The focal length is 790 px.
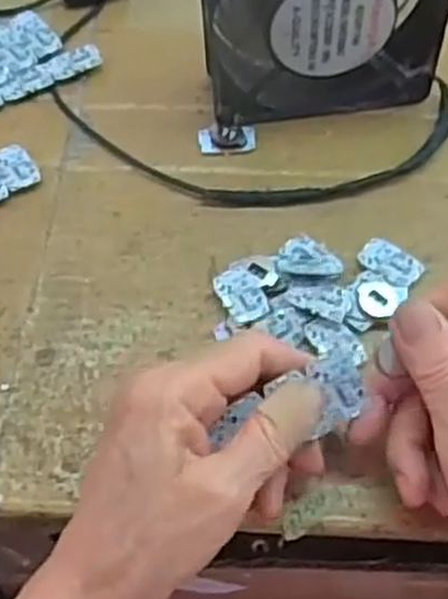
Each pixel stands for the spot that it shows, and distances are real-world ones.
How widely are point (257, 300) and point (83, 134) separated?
0.471 ft

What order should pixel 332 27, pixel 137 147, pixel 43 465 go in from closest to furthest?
pixel 43 465, pixel 332 27, pixel 137 147

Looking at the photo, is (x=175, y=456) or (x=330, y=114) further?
(x=330, y=114)

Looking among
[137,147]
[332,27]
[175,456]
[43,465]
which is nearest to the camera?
[175,456]

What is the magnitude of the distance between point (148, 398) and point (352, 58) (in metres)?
0.215

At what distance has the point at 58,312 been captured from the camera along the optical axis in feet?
1.225

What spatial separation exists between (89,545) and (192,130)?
23.5cm

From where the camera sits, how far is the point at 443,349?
285 millimetres

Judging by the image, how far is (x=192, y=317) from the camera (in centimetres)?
37.0

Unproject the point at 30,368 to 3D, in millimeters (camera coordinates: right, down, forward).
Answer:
(-88, 31, 360)

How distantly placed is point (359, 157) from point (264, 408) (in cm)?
17.6

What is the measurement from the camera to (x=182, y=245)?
391 millimetres

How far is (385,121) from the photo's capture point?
0.426m

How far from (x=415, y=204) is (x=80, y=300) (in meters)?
0.172

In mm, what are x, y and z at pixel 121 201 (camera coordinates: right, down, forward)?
(-53, -50, 406)

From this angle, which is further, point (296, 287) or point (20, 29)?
point (20, 29)

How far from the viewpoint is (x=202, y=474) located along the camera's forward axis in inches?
10.50

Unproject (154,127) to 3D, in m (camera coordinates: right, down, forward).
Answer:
(-0.037, -0.093, 0.430)

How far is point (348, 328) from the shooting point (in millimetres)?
359

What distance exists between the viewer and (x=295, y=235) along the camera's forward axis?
1.277 feet

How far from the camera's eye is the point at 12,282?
0.383 metres

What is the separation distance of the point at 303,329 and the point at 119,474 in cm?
12.0
